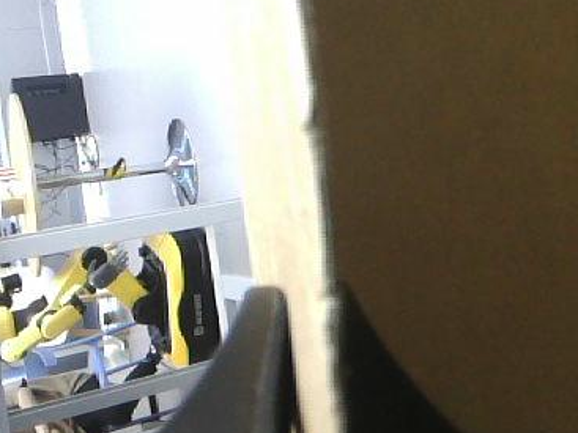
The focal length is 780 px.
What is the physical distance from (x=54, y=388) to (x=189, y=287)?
0.934 metres

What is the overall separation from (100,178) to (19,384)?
998 mm

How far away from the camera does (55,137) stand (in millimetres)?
4335

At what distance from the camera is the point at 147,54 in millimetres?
3468

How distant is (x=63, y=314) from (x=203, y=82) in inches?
43.59

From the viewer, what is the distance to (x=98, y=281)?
3.121 meters

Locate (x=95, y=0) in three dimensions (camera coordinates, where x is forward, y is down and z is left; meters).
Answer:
(4.035, -1.139, 1.023)

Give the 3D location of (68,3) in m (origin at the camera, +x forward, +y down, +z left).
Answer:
(4.367, -1.214, 1.258)

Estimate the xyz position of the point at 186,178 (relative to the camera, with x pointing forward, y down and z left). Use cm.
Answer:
(329.7, -16.1, 43.3)

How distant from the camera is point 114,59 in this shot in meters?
3.907

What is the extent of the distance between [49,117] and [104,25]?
68.4 centimetres

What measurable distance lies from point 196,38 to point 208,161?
48.3cm

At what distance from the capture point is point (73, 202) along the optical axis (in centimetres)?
407.9

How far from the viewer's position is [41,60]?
4441 mm

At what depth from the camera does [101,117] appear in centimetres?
423.2

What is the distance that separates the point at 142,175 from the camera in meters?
3.689

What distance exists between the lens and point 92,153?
4.369 meters
